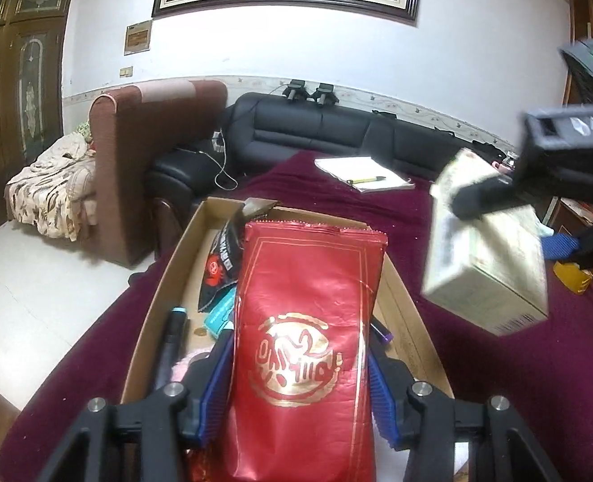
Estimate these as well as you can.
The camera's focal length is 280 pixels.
Relative to the camera, the gold emblem seen at (305, 346) sits at a depth of 4.0in.
The z-distance from the camera to the black snack bag seen at (221, 258) is 8.6in.
In camera coordinates, the shallow brown cardboard box seen at (406, 314) has a depth of 8.9in.
Between the point at (119, 238) and the shallow brown cardboard box seen at (406, 314), the distance is 54.5in.
From the lens, the dark red tablecloth seen at (522, 364) is about 8.3in away.
Compared with the point at (345, 305), the point at (119, 238) is farther from the lens by 42.3in.
Looking at the point at (152, 196) and the point at (289, 201), the one further back is the point at (152, 196).
In this image, the depth of the point at (257, 29) is roughly 56.2in.
